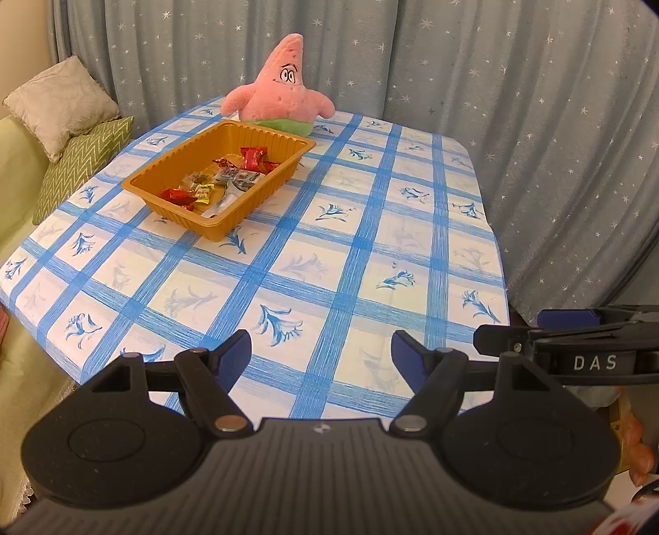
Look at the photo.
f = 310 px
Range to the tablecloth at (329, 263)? 0.407 metres
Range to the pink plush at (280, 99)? 0.544 metres
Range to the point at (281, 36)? 0.744 metres
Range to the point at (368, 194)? 0.526 metres
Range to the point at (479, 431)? 0.052 metres
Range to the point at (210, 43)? 0.787 metres
